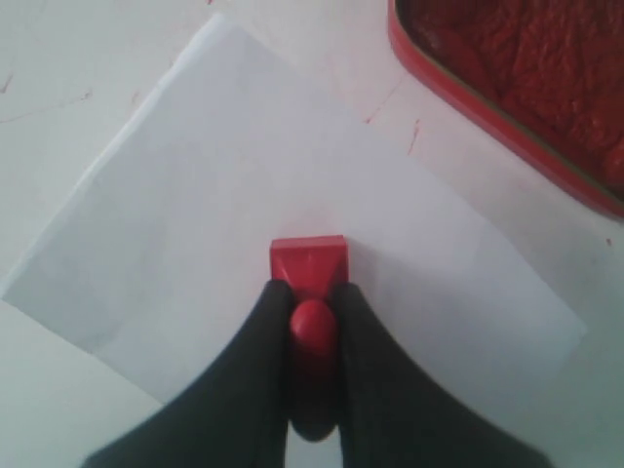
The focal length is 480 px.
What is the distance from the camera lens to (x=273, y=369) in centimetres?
8.6

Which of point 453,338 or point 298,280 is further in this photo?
point 453,338

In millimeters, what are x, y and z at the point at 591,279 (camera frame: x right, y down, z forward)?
(103, 25, 178)

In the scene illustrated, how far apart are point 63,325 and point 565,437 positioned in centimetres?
18.6

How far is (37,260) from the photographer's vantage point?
0.599 ft

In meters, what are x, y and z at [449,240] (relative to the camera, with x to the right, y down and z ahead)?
(0.052, 0.011, 0.180)

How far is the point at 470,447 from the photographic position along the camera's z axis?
0.06 meters

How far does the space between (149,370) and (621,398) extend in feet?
0.56

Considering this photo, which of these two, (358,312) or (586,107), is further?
(586,107)

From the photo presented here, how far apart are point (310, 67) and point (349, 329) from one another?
123 mm

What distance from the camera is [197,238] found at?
18.1cm

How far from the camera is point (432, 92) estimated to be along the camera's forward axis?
186mm

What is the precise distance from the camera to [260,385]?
3.15 inches

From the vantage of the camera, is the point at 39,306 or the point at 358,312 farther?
the point at 39,306

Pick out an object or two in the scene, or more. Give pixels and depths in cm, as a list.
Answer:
- red tin (527, 88): 17.6 cm

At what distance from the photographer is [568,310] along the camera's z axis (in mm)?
177

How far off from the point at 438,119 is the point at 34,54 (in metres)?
0.16

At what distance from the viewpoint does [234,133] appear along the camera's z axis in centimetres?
18.5
